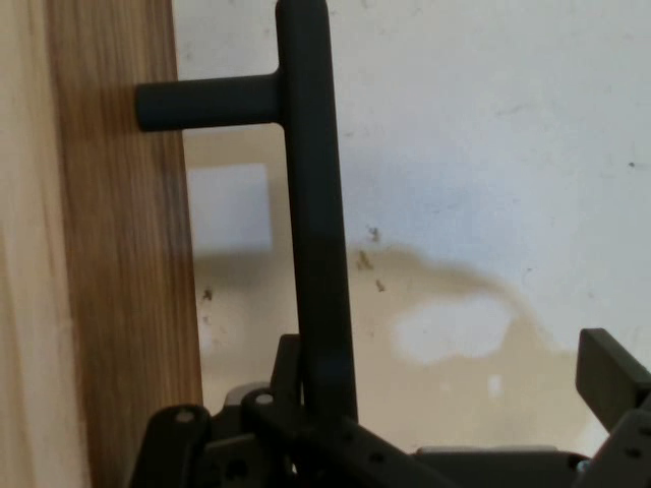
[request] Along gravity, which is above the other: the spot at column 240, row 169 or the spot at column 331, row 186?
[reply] spot at column 331, row 186
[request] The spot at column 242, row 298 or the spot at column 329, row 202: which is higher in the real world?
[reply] spot at column 329, row 202
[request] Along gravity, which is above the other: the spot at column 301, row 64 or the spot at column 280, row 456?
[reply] spot at column 280, row 456
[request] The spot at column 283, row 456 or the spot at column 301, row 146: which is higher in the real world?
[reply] spot at column 283, row 456
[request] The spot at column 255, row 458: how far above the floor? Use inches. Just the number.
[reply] 4.8
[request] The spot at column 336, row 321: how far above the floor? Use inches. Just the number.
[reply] 3.3
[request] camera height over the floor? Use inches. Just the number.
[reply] 9.5
